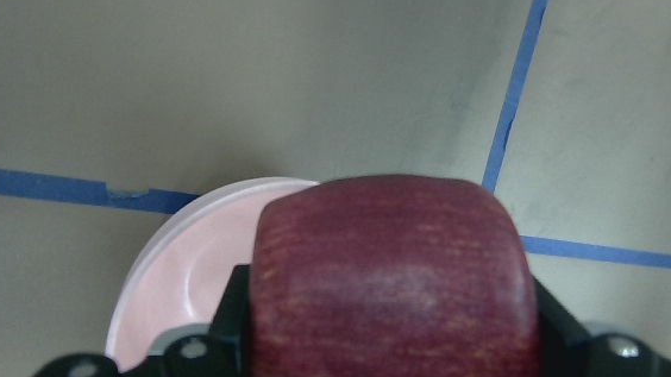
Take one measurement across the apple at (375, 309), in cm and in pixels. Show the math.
Actual size ≈ 6.4 cm
Opposite edges: (251, 309), (537, 309)
Size in the image = 537 − 251 = 286 px
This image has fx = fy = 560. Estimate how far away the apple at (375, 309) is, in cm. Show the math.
Depth = focal length × actual size / size in the image = 560 × 6.4 / 286 = 12.5 cm
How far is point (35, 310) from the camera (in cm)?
22.2
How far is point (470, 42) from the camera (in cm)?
27.9
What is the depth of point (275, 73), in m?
0.241
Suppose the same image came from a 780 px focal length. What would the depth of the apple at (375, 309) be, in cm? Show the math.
Depth = focal length × actual size / size in the image = 780 × 6.4 / 286 = 17.5 cm
